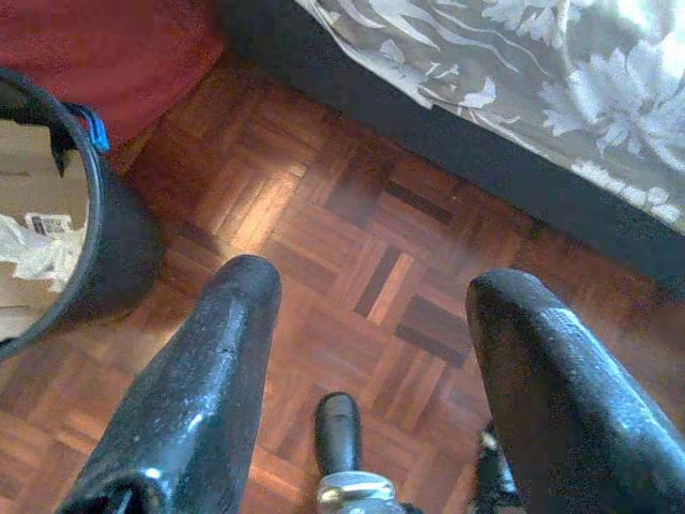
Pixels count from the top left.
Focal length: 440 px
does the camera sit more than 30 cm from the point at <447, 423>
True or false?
true
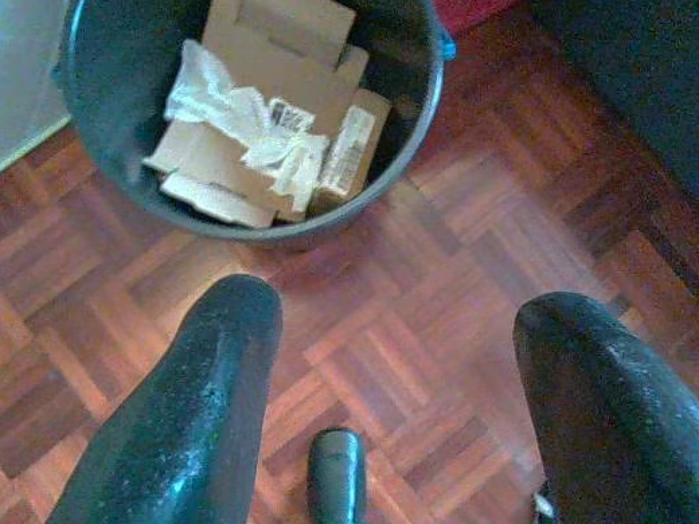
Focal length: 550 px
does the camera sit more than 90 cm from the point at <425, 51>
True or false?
false
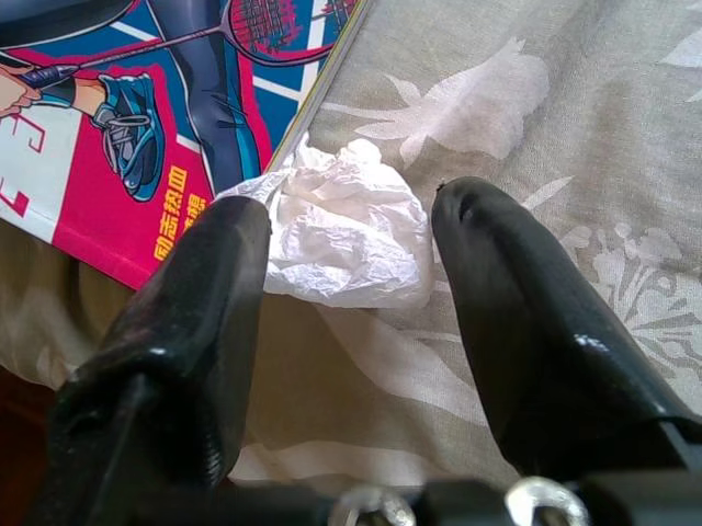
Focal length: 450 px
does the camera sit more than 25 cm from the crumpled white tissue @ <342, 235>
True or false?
false
